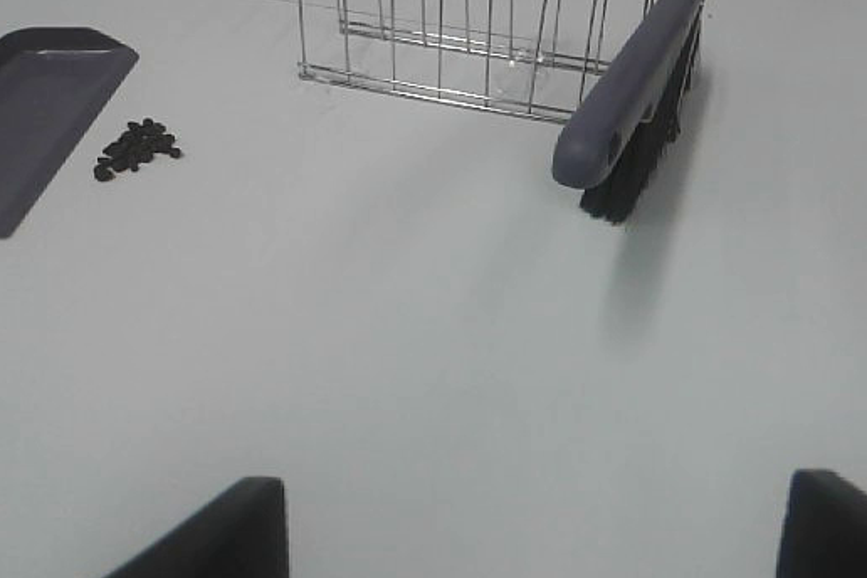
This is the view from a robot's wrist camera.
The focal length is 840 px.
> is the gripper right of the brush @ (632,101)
Nope
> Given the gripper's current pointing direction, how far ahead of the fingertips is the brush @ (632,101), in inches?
13.7 inches
